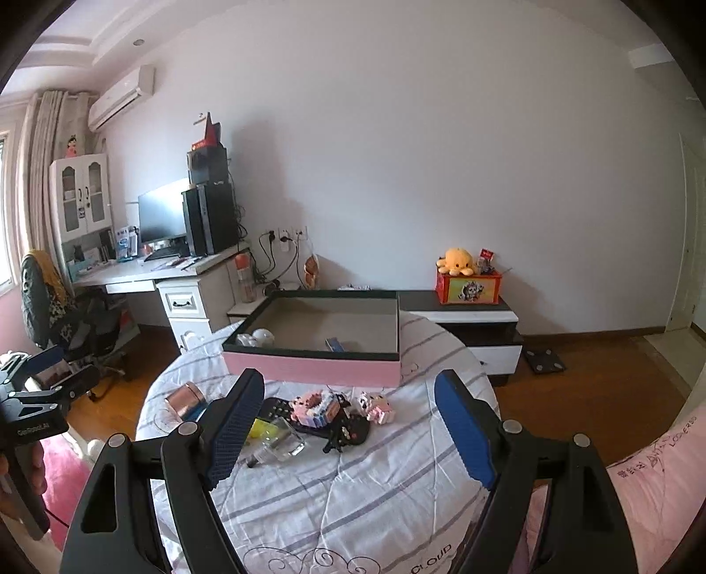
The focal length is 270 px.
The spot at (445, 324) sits 46 inches from the camera.
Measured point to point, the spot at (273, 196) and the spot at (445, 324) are 44 inches apart.
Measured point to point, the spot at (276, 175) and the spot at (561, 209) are 66 inches apart.
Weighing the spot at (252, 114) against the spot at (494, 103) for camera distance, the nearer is the spot at (494, 103).
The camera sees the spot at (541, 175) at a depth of 45 inches.
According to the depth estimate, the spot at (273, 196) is 55 inches from the camera.
